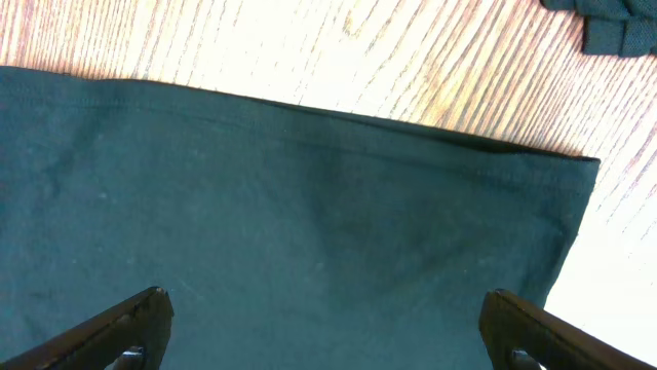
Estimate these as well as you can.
Query: Shift the hand to face the black cloth at (x=621, y=22): how much over and up or down?
Result: right by 13.8 cm; up by 7.6 cm
Query: whats the distance to the dark fabric at (x=326, y=227) from the gripper fingers
Result: 11.3 cm
Query: By how much should the gripper move forward to bring its tips level with the black cloth at (x=621, y=22)?
Result: 10.2 cm
